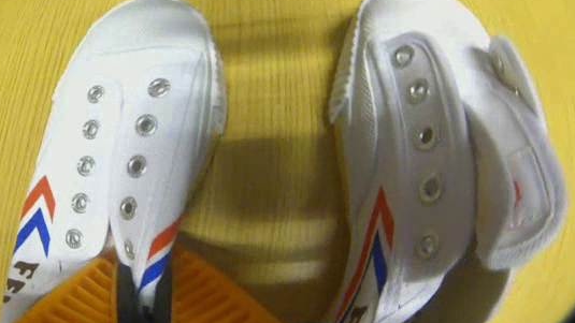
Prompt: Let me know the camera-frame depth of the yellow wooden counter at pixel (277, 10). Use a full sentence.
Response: The yellow wooden counter at pixel (277, 10) lies at roughly 20.3 centimeters from the camera.

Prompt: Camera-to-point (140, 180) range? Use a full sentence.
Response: From the lens, point (140, 180) is about 12.6 centimeters away.

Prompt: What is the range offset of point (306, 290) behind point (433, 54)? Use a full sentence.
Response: From the viewpoint, point (306, 290) is farther than point (433, 54) by approximately 4.3 centimeters.

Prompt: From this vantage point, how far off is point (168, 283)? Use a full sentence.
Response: The range from the camera to point (168, 283) is 11.2 centimeters.

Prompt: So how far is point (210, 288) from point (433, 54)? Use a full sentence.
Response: The estimated distance from point (433, 54) to point (210, 288) is 13.0 centimeters.

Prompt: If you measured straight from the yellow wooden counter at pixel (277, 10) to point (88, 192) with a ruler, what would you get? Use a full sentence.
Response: The actual distance between the yellow wooden counter at pixel (277, 10) and point (88, 192) is close to 16.5 centimeters.

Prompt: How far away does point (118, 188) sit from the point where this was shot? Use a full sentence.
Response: Point (118, 188) sits 12.6 centimeters from the camera.

